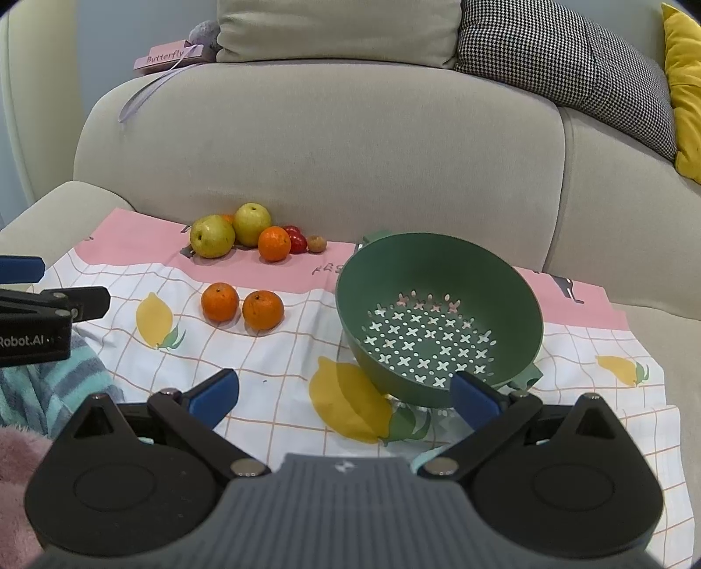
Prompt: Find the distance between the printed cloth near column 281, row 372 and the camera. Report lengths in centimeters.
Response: Approx. 32 cm

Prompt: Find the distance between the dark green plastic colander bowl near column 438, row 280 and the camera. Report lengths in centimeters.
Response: Approx. 38 cm

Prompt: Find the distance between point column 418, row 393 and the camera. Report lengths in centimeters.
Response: Approx. 25 cm

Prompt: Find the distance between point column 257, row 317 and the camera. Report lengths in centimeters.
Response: Approx. 34 cm

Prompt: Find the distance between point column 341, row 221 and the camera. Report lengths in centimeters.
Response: Approx. 48 cm

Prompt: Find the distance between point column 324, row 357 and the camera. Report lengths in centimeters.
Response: Approx. 33 cm

